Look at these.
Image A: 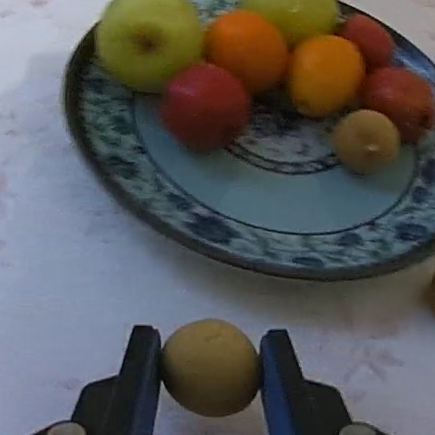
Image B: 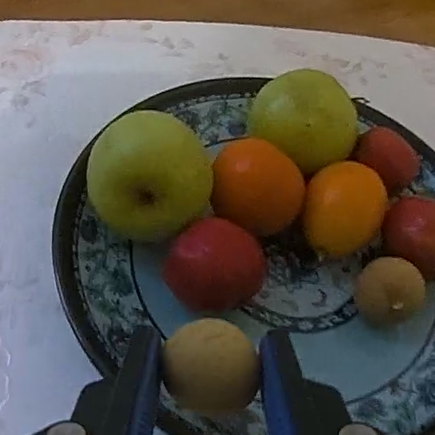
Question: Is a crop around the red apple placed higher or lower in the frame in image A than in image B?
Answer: Higher

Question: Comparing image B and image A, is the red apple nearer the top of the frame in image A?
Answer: Yes

